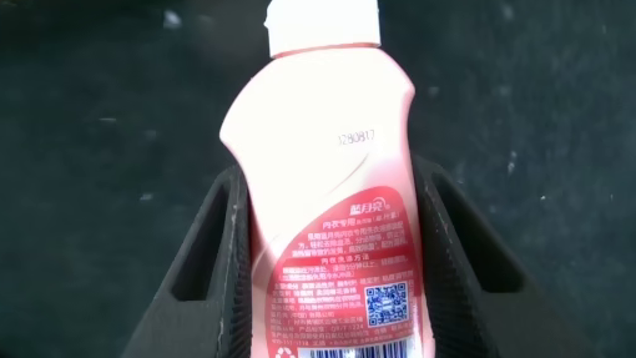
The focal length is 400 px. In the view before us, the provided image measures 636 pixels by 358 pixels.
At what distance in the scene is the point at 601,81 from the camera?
0.735 feet

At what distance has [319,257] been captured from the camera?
0.095 metres

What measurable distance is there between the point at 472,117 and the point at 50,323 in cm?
22.8

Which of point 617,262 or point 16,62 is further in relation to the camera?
point 617,262

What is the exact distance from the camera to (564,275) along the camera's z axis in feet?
0.732

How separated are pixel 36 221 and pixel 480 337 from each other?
18.7 cm

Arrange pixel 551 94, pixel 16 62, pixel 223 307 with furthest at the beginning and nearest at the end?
pixel 551 94, pixel 16 62, pixel 223 307

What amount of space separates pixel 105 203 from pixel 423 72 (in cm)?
16.5

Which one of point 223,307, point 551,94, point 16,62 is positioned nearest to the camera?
point 223,307

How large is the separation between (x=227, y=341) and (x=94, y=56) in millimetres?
159

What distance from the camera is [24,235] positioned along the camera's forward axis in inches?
6.83

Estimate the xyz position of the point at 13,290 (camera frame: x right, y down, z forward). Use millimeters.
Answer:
(-139, 50, 173)

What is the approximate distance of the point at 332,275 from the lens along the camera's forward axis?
0.310ft

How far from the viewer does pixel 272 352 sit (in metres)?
0.099

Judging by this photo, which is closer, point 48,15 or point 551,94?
point 48,15

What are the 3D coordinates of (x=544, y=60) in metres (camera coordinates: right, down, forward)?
(0.118, -0.062, 0.218)

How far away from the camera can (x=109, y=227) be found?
0.591ft

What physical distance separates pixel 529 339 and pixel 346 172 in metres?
0.048

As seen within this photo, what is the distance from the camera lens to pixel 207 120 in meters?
0.187

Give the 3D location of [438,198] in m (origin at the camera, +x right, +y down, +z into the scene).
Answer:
(0.030, 0.005, 0.102)

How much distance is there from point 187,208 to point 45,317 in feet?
0.269

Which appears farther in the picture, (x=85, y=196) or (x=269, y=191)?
(x=85, y=196)

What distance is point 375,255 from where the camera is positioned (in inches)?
3.78
